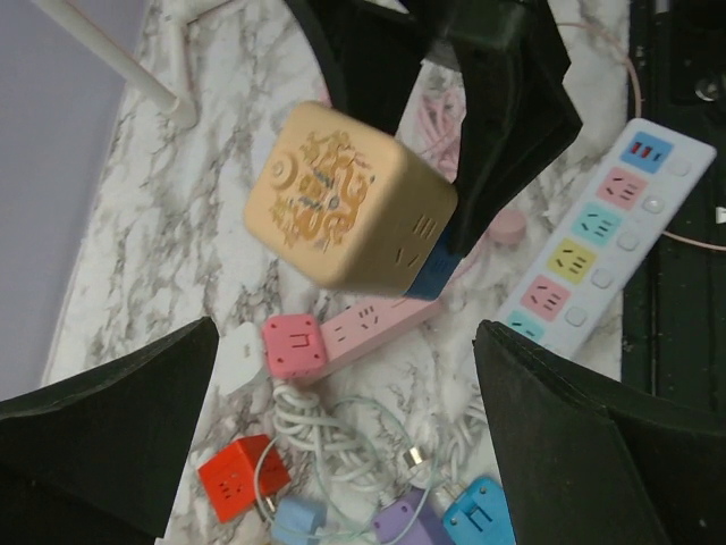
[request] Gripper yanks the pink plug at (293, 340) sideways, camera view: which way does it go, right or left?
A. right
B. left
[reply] A.
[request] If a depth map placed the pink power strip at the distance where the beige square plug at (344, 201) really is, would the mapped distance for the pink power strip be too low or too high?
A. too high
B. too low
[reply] B.
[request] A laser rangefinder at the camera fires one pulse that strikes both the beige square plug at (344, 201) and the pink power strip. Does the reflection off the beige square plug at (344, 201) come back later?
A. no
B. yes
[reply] A.
